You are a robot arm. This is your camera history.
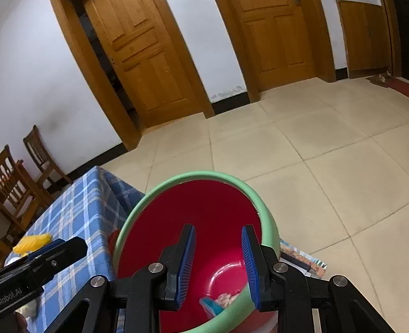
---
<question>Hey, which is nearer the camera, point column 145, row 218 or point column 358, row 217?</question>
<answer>Point column 145, row 218.</answer>
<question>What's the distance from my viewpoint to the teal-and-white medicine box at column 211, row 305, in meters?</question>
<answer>About 0.32 m.</answer>
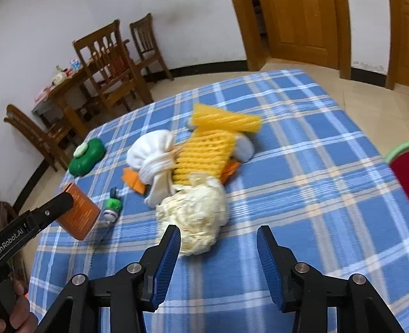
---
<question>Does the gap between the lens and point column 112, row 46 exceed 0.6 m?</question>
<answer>Yes.</answer>
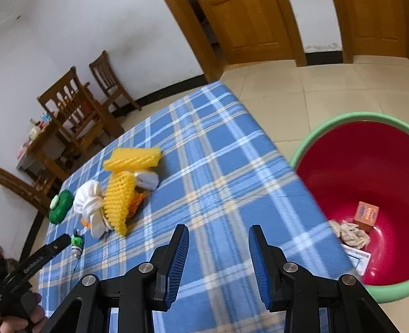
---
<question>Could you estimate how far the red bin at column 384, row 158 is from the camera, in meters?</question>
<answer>About 0.22 m.</answer>
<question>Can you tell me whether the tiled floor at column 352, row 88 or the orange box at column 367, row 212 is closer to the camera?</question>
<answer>The orange box.</answer>
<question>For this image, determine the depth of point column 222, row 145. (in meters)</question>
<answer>About 0.27 m.</answer>
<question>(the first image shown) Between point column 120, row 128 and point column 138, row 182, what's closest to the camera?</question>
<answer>Point column 138, row 182.</answer>
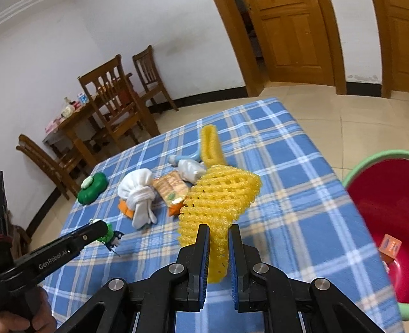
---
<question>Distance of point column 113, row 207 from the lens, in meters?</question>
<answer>About 0.35 m.</answer>
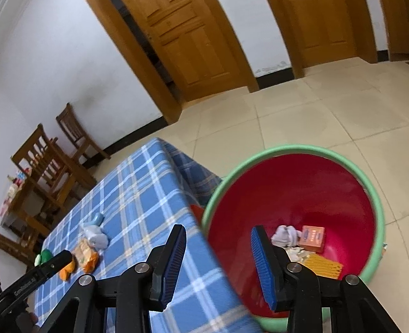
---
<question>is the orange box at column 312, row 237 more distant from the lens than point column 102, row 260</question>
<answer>Yes.</answer>
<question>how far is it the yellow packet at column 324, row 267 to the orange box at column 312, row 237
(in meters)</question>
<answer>About 0.07 m.</answer>
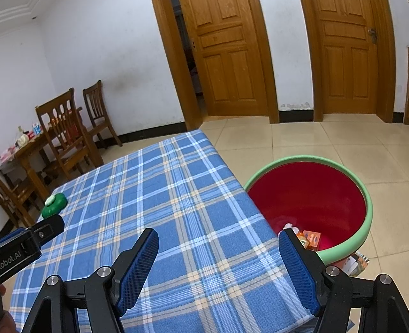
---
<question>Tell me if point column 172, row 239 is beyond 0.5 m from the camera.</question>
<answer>No.</answer>
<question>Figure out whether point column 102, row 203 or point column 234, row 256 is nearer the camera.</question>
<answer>Point column 234, row 256.</answer>
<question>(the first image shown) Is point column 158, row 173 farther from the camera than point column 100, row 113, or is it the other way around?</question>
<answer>Point column 100, row 113.</answer>
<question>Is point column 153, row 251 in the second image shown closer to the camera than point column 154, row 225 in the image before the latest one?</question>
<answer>Yes.</answer>
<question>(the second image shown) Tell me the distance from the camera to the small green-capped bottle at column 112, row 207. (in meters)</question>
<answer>About 0.23 m.</answer>
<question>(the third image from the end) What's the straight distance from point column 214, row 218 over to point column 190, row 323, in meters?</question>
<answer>About 0.12 m.</answer>
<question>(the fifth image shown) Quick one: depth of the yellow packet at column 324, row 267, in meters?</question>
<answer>About 0.29 m.</answer>
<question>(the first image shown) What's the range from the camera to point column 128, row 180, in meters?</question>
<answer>About 1.54 m.</answer>
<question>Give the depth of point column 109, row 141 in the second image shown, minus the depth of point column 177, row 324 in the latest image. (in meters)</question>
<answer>0.24 m.</answer>
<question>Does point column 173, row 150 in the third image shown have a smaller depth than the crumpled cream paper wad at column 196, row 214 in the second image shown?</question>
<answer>No.</answer>
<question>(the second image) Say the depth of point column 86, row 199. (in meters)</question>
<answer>About 0.19 m.</answer>
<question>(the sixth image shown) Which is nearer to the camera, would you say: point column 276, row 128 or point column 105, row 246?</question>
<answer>Point column 105, row 246.</answer>
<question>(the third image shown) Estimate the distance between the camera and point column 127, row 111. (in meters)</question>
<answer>About 2.53 m.</answer>
